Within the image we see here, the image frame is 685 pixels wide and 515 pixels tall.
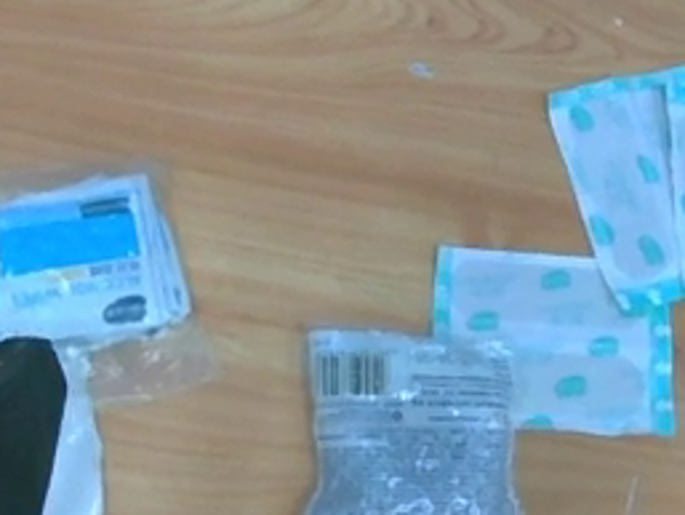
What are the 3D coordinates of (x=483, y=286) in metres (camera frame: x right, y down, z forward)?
(0.051, 0.010, 0.412)

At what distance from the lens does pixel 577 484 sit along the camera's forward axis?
398mm

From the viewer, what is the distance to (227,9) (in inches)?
16.81

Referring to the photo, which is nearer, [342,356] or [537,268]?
[342,356]

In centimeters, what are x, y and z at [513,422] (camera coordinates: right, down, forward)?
(5.9, 5.6, 39.4)

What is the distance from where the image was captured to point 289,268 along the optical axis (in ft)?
1.332

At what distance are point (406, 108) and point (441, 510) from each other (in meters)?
0.146

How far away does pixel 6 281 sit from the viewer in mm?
371

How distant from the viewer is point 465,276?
1.351 feet

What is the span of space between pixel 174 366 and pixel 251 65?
0.114 metres

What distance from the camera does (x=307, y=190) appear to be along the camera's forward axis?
1.358ft

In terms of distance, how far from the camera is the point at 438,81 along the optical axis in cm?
43.0

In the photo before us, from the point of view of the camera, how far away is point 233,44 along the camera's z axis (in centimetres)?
42.4

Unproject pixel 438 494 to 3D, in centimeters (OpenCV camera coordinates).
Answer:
(3.2, 7.8, 37.9)

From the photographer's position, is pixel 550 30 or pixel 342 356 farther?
pixel 550 30

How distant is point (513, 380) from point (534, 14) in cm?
14.3

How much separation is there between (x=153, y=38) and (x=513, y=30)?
0.445ft

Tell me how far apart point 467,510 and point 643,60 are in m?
0.187

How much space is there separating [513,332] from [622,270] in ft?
0.156

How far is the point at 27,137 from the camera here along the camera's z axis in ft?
1.335
